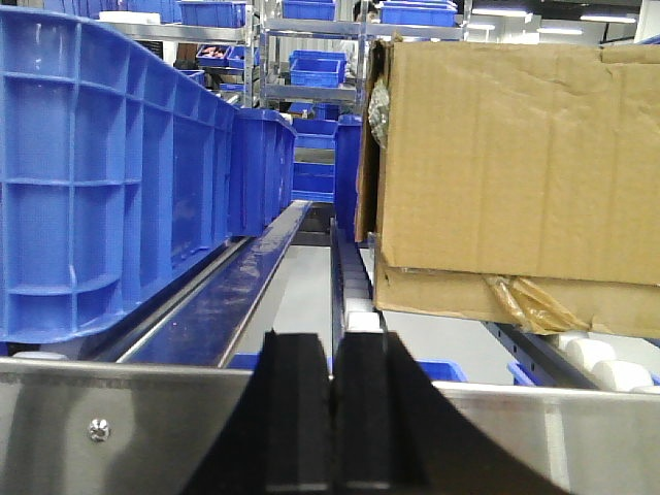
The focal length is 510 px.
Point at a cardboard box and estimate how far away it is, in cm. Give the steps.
Pixel: (517, 164)
Edges: (507, 322), (511, 46)
Apparent span = √((511 - 507)² + (322 - 46)²) = 276 px
True span ≈ 19.0 cm
Distance from the camera = focal length × true span / apparent span = 510 × 19.0 / 276 = 35.1 cm
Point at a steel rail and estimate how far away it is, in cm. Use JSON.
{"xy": [114, 423], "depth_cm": 21.2}
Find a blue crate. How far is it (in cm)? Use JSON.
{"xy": [114, 175], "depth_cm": 29.0}
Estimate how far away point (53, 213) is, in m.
0.26
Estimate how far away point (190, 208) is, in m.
0.46
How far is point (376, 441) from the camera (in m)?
0.08
